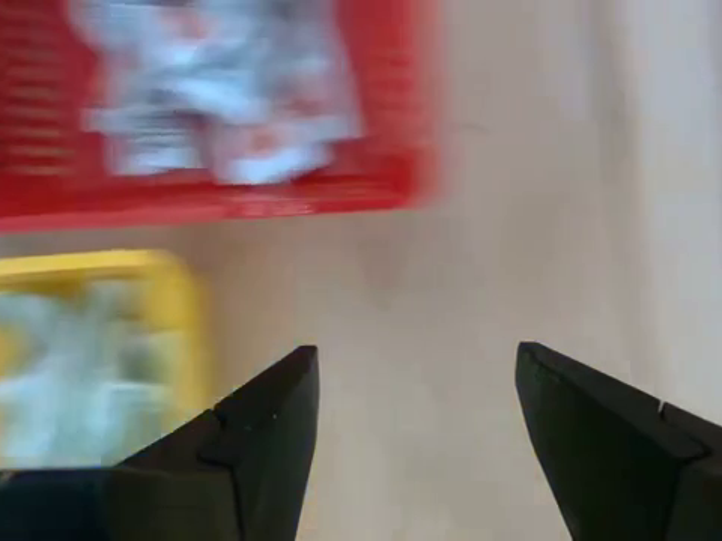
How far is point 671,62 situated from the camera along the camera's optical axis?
0.19 metres

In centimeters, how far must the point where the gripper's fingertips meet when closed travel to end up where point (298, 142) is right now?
10.0

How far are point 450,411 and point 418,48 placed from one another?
148 millimetres

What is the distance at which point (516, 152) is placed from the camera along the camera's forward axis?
19.3 cm

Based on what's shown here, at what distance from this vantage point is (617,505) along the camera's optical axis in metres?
0.07

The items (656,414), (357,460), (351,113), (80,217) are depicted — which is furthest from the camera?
(357,460)

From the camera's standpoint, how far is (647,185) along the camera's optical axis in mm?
194

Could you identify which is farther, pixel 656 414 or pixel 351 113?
pixel 351 113

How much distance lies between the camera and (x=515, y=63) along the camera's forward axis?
0.621ft

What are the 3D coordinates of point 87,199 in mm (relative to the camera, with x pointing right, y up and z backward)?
(-100, 26, -179)

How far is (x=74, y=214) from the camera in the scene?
14.4 cm

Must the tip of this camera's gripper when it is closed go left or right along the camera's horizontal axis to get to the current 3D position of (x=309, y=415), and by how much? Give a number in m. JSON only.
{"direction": "left", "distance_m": 0.022}

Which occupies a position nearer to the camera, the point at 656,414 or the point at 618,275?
the point at 656,414

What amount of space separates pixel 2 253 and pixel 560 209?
22.9 cm

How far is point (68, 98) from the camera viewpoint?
186 mm

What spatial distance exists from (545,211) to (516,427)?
9.3cm

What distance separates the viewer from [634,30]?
0.614 ft

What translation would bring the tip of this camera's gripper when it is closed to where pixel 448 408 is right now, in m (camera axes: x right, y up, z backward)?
(0.026, -0.039, -0.098)

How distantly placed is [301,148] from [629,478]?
144mm

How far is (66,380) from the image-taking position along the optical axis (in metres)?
0.19

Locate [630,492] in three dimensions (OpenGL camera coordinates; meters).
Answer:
(0.037, -0.030, -0.065)

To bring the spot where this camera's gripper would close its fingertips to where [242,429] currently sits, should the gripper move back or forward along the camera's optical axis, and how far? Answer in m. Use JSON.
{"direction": "back", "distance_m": 0.042}

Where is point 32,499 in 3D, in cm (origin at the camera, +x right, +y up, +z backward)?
(-2.4, -1.7, -3.6)

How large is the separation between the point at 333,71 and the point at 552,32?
0.285 ft

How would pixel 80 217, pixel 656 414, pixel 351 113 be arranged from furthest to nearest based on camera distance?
pixel 351 113 > pixel 80 217 > pixel 656 414

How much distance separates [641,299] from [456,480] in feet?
0.36

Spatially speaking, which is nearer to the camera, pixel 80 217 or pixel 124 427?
pixel 80 217
